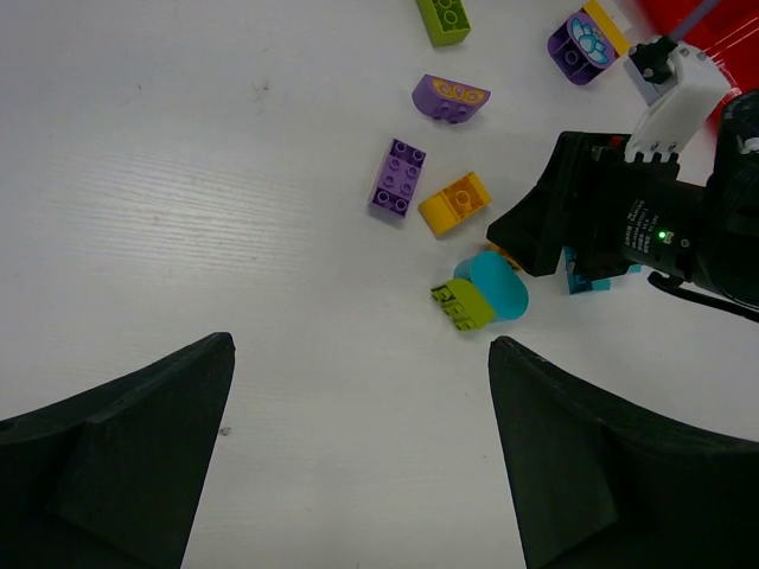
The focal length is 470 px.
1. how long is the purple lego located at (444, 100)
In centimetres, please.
I'd say 5.9 cm.
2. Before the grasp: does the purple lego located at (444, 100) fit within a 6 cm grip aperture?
yes
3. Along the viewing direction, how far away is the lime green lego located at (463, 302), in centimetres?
It's roughly 36.7 cm from the lens.
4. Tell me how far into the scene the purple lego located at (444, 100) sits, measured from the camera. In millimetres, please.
394 mm, roughly.
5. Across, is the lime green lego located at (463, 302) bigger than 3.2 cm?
yes
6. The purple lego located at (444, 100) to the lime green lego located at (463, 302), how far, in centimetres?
My estimate is 17.5 cm.
